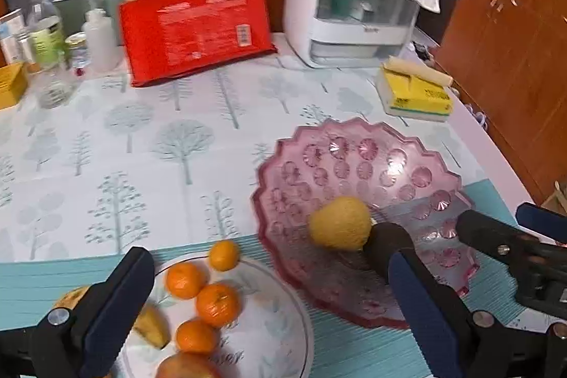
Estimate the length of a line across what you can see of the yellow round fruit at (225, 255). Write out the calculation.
Actual span ~ 3.4 cm
Endpoints: (208, 255), (239, 255)
Span in pixels = 239 - 208 = 31 px
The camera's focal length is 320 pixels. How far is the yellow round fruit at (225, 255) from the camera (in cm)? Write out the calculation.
Distance = focal length * actual span / span in pixels = 320 * 3.4 / 31 = 35.1 cm
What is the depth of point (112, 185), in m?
0.395
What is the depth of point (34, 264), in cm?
30.3
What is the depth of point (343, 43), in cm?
55.9
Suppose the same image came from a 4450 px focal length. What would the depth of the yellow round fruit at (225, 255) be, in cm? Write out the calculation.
Distance = focal length * actual span / span in pixels = 4450 * 3.4 / 31 = 488.1 cm
